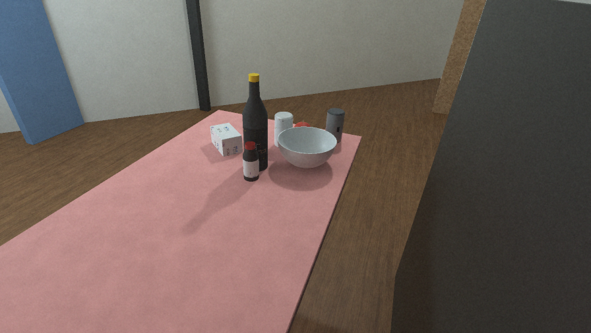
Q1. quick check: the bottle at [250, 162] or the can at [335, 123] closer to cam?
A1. the bottle

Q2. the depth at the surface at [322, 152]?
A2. 93.0 centimetres

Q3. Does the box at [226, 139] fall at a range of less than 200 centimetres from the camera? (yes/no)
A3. yes

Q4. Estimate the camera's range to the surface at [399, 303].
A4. 124.3 centimetres

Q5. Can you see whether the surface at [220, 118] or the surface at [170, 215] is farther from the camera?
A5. the surface at [220, 118]

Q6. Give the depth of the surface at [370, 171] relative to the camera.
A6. 240.6 centimetres

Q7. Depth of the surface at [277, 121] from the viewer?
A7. 106.5 centimetres

